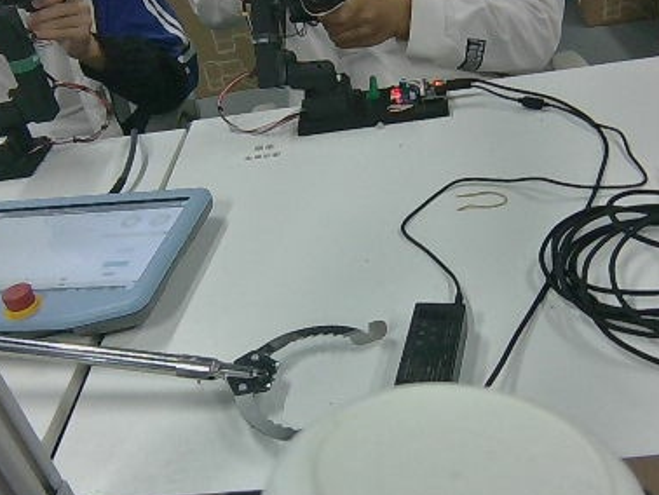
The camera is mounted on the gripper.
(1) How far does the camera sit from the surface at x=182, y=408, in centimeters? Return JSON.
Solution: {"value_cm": 69.6}
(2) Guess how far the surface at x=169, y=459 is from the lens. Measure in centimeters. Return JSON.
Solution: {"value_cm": 65.3}
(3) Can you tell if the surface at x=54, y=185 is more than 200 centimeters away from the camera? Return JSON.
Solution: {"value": false}
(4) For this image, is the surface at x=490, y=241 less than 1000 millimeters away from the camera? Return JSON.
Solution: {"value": true}
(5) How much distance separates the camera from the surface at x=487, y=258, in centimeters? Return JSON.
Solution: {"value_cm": 78.2}
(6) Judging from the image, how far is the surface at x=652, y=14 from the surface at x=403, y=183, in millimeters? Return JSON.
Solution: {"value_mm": 2299}
